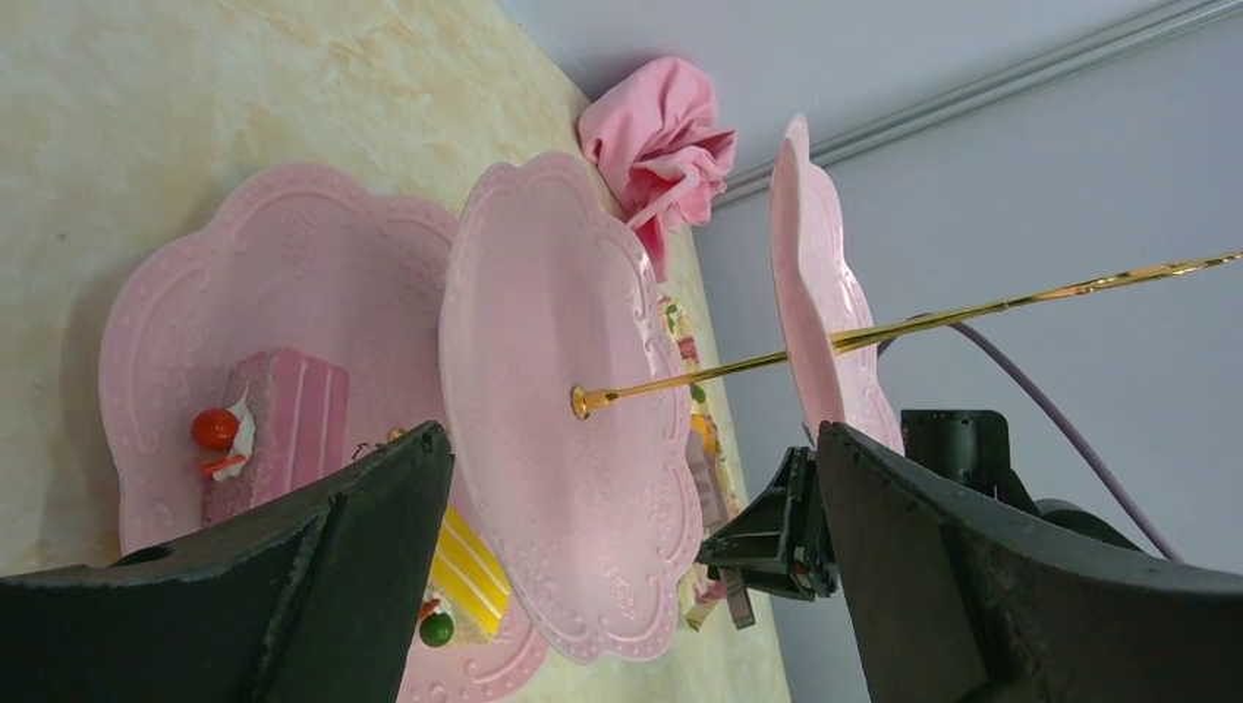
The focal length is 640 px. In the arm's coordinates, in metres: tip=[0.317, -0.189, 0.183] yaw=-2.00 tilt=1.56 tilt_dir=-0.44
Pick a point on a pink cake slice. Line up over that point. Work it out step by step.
Pink cake slice: at (295, 387)
Spot straight below the gripper: (468, 484)
Gap right in the image ≈ -0.011 m
Gap up in the image ≈ 0.056 m
Image right, in the arm's axes = (cos(yaw), sin(yaw)) = (cos(-2.00), sin(-2.00)) = (-0.416, -0.909)
Image up, in the arm's axes = (-sin(yaw), cos(yaw)) = (0.909, -0.416)
Move = gap right * image right + gap up * image up = -0.011 * (-0.416, -0.909) + 0.056 * (0.909, -0.416) = (0.055, -0.013) m
Goal = tip + move = (0.317, -0.189) + (0.055, -0.013) = (0.372, -0.202) m
Length of the move = sqrt(0.055^2 + (-0.013)^2) = 0.057 m
Lined up already (within 0.02 m)? 0.057 >= 0.02, so no
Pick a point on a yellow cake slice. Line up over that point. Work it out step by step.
Yellow cake slice: at (468, 582)
Spot straight below the gripper: (468, 484)
Gap right in the image ≈ 0.096 m
Gap up in the image ≈ 0.019 m (as if seen from straight overhead; perspective puts the point's pixel below the landing spot)
Image right, in the arm's axes = (cos(yaw), sin(yaw)) = (cos(-2.00), sin(-2.00)) = (-0.416, -0.909)
Image up, in the arm's axes = (-sin(yaw), cos(yaw)) = (0.909, -0.416)
Move = gap right * image right + gap up * image up = 0.096 * (-0.416, -0.909) + 0.019 * (0.909, -0.416) = (-0.023, -0.095) m
Goal = tip + move = (0.317, -0.189) + (-0.023, -0.095) = (0.294, -0.284) m
Length of the move = sqrt((-0.023)^2 + (-0.095)^2) = 0.098 m
Lined up already (within 0.02 m)? 0.098 >= 0.02, so no
